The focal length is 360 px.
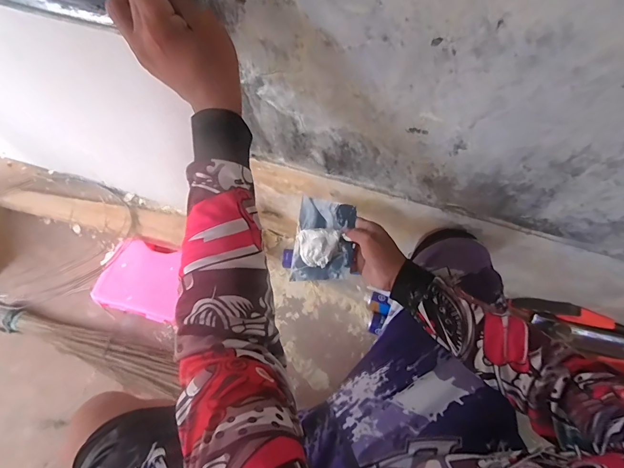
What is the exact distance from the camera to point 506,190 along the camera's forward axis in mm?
520

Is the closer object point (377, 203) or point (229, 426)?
point (229, 426)

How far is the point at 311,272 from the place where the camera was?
58.9cm

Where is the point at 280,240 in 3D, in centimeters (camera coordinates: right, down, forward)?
(-8.1, 1.6, 91.9)

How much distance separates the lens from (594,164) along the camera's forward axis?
424 mm

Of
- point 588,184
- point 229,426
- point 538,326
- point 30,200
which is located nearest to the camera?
point 229,426

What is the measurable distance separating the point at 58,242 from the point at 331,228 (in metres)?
0.744

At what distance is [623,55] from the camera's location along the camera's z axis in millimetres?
307

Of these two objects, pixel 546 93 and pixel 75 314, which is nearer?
pixel 546 93

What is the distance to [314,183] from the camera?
0.659m

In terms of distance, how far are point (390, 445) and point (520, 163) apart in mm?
406

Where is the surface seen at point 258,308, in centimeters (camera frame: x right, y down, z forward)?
(-5.2, 7.1, 35.0)

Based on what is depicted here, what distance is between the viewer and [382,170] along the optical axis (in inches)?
22.17

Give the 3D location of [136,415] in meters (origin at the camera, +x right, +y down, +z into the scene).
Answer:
(-0.242, 0.250, 0.502)

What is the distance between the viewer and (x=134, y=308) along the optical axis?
0.832m

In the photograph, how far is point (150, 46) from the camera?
12.04 inches

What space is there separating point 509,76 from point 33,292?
40.14 inches

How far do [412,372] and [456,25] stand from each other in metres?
0.428

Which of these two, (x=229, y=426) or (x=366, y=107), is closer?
(x=229, y=426)

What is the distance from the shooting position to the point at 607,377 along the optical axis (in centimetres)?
38.6

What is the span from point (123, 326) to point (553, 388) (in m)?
0.809

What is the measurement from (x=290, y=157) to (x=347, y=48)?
244 mm

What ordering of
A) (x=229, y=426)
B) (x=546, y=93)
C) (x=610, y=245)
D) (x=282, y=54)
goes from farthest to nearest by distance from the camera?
(x=610, y=245) > (x=282, y=54) > (x=546, y=93) > (x=229, y=426)
